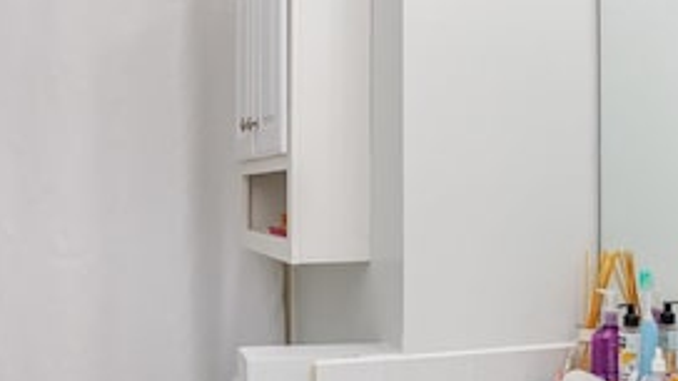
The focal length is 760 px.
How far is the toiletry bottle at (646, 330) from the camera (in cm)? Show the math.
Opposite edges: (648, 269), (647, 377)
Real size: about 17.3 cm
Size in the image = sqrt((648 - 647)^2 + (377 - 269)^2) = 108 px
Distance = focal length * real size / size in the image = 760 * 17.3 / 108 = 121.7 cm
